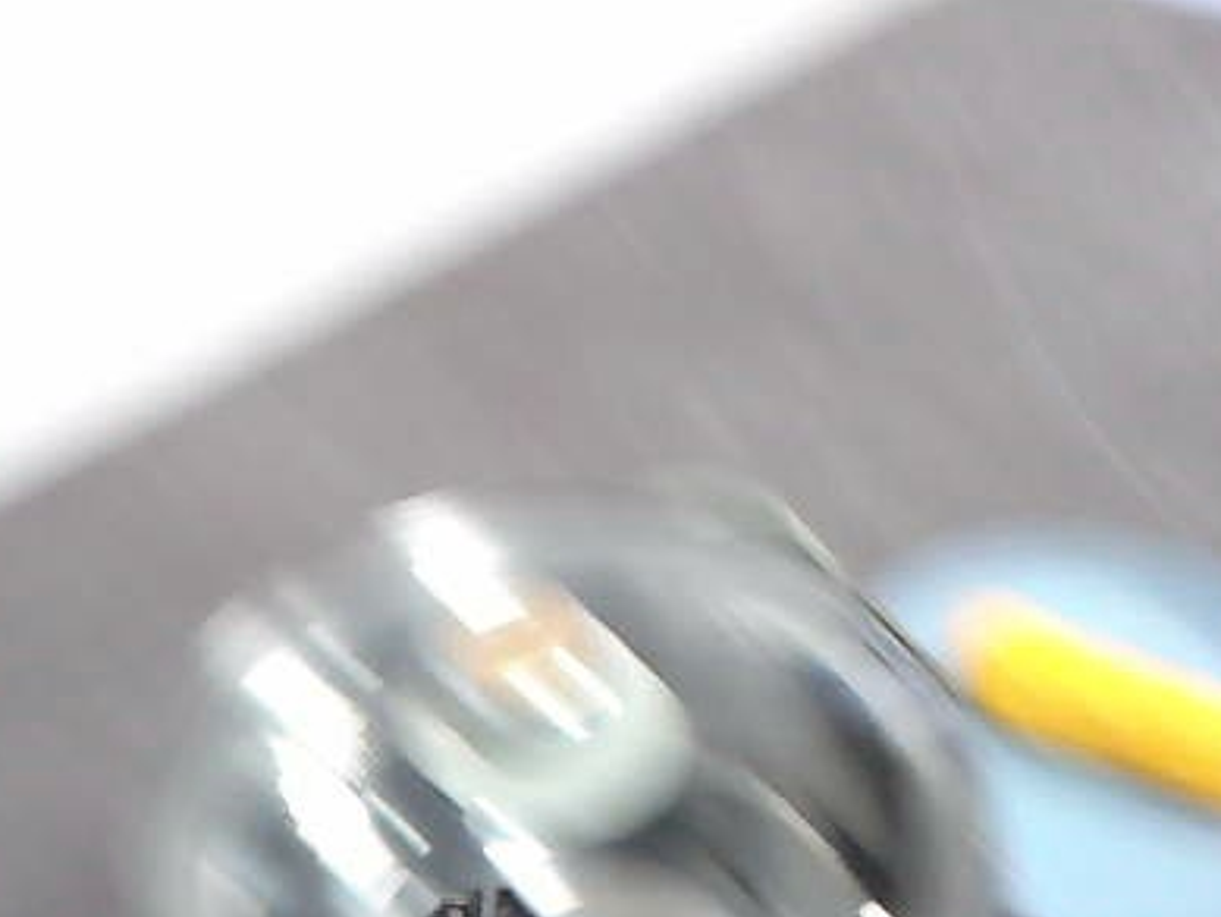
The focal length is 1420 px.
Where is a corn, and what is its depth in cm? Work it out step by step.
Pixel: (1090, 695)
Endpoints: (1130, 774), (1175, 667)
Size in the image = √((1175 − 1130)² + (774 − 667)²) = 116 px
True size ≈ 4.3 cm
Distance from the camera = focal length × true size / size in the image = 1420 × 4.3 / 116 = 52.6 cm
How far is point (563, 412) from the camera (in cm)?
76.3
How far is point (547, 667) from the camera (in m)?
0.371
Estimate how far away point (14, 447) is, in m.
0.821
